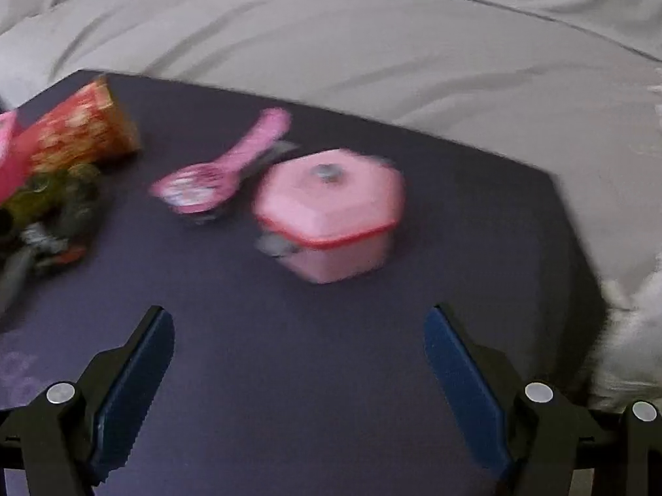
Let's figure out how wide the pink lidded container is. Use cm. Roughly is fine. Number only.
Answer: 7
When you look at this photo, can you tell me which of the two, the pink lidded container or the pink watch package, is positioned farther away from the camera that took it?
Answer: pink watch package
